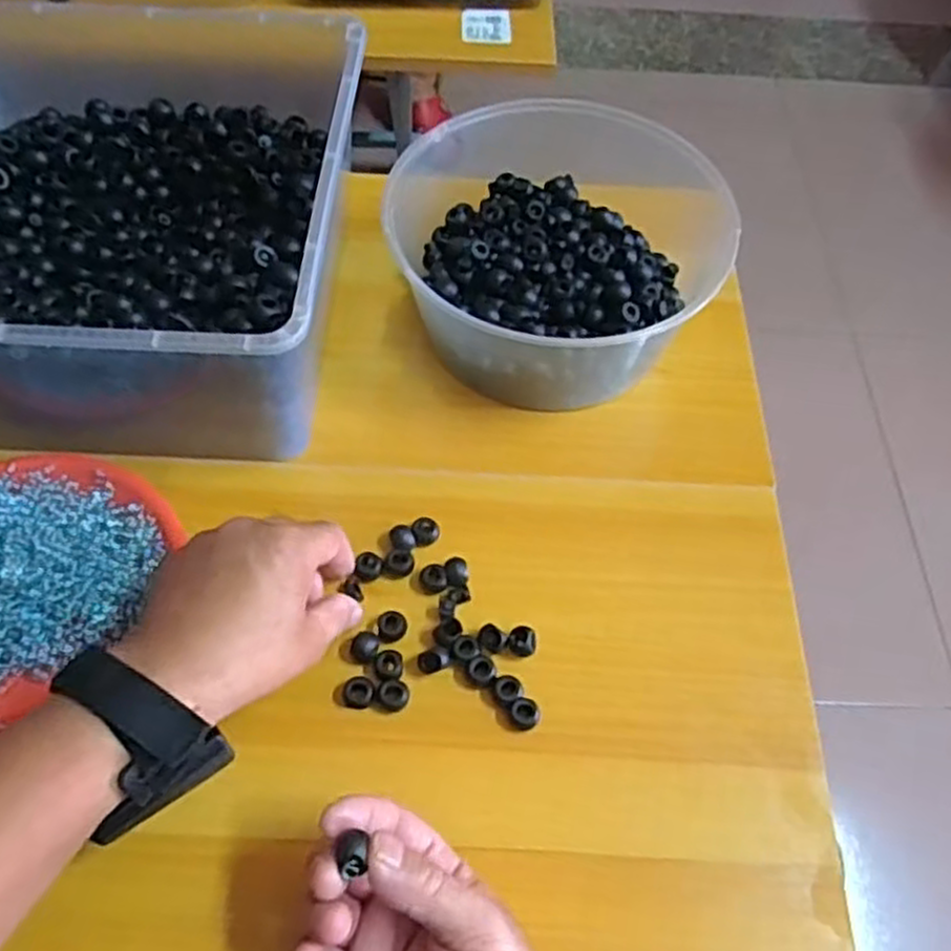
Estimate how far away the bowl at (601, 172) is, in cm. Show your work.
Endpoints: (382, 230), (740, 230)
Real size ≈ 25.4 cm
Size in the image = 740 - 382 = 358 px
Focal length ≈ 790 px
Depth = focal length × real size / size in the image = 790 × 25.4 / 358 = 56.1 cm
